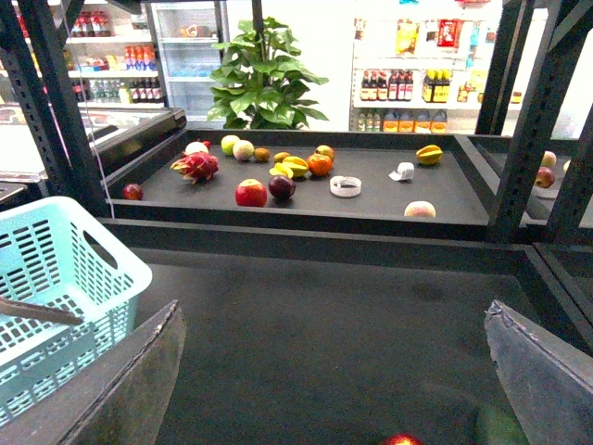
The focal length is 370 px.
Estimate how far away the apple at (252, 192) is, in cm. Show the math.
True span ≈ 8.9 cm
Opposite edges: (235, 192), (266, 192)
Span in pixels = 266 − 235 = 31 px
Distance from the camera = focal length × true span ÷ span in pixels = 370 × 8.9 ÷ 31 = 106.2 cm
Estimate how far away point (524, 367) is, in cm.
8.3
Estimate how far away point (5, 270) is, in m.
0.566
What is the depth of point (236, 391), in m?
0.583
